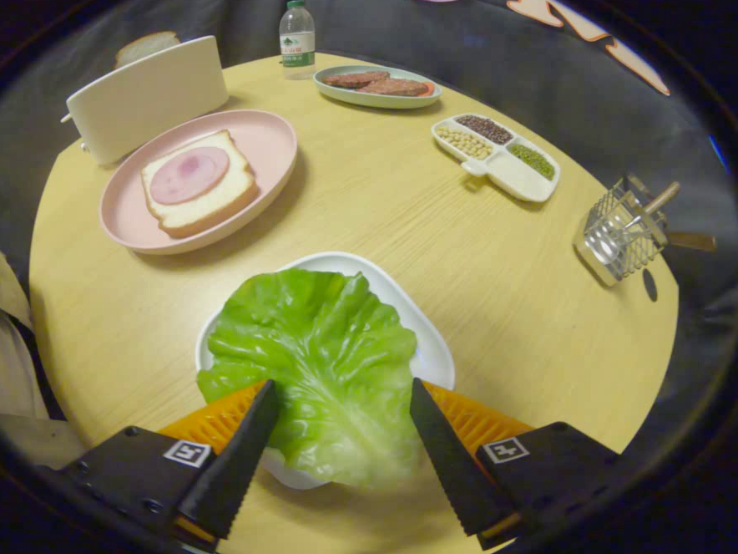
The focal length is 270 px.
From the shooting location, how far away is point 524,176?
27.1 centimetres

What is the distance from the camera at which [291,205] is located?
0.235m

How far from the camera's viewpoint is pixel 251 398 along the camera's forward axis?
11.5cm

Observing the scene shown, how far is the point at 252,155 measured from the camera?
0.241m

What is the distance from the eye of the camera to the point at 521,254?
0.787ft

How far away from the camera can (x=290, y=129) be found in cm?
22.8

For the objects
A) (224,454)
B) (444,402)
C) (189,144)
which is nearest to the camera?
(224,454)

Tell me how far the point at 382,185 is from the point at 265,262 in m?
0.143

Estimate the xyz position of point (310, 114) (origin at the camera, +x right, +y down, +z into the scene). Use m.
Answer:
(-0.077, -0.264, 0.315)

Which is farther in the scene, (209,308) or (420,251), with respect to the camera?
(420,251)

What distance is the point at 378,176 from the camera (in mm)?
264

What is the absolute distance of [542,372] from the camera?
0.624 feet

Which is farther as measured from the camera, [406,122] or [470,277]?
[406,122]

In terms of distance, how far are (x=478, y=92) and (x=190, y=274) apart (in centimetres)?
69.7

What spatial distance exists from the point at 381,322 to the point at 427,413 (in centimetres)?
7.3

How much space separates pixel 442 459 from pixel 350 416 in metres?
0.064

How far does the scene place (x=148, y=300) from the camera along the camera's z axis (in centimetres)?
17.6

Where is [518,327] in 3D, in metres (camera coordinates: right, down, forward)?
(0.130, 0.049, 0.207)

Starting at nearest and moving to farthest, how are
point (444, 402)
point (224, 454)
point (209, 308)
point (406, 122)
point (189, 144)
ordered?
point (224, 454) < point (444, 402) < point (209, 308) < point (189, 144) < point (406, 122)

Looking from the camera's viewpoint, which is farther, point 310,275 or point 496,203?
point 496,203

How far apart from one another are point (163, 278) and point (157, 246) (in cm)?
4.1

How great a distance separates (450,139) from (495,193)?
0.307 ft

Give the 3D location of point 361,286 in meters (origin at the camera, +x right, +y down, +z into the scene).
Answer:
(-0.005, 0.007, 0.170)
